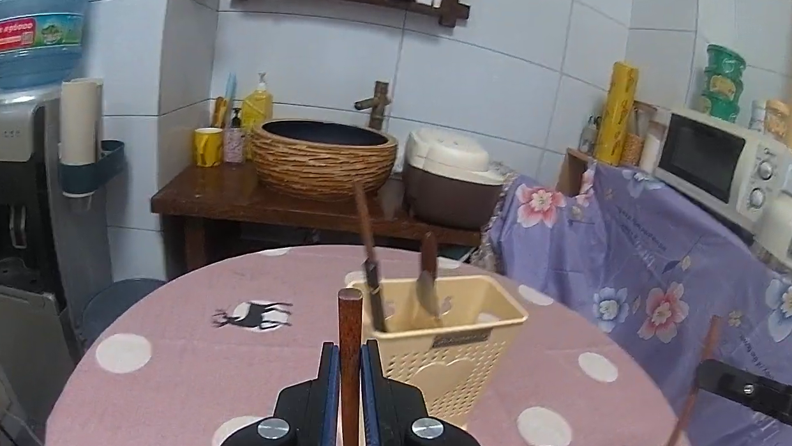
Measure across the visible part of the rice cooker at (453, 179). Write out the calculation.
True size ≈ 23.0 cm
Edge pixels: (403, 170), (501, 189)
Apparent size = √((501 - 403)² + (189 - 170)²) = 100 px
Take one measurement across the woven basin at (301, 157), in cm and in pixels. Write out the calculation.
True size ≈ 34.2 cm
Edge pixels: (252, 151), (391, 169)
Apparent size = √((391 - 252)² + (169 - 151)²) = 140 px
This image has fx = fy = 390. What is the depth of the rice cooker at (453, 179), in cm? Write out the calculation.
Distance from the camera = focal length × true size / apparent size = 390 × 23.0 / 100 = 89.7 cm
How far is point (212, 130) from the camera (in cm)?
107.4
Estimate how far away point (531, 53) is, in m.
1.126
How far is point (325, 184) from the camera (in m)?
0.881
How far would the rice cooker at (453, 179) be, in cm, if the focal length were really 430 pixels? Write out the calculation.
Distance from the camera = focal length × true size / apparent size = 430 × 23.0 / 100 = 98.9 cm
